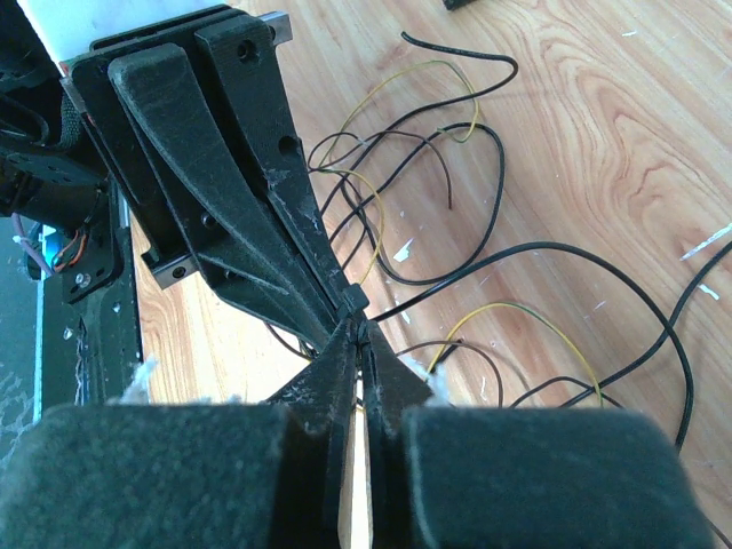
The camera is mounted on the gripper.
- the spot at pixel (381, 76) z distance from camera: 0.35 m.
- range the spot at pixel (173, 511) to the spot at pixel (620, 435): 0.03 m.
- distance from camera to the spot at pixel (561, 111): 0.27 m.
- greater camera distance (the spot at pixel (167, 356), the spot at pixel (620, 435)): The spot at pixel (167, 356).
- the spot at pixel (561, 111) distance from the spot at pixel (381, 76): 0.14 m.
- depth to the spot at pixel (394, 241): 0.29 m.
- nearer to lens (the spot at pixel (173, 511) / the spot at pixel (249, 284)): The spot at pixel (173, 511).
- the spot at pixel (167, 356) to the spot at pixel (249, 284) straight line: 0.20 m.
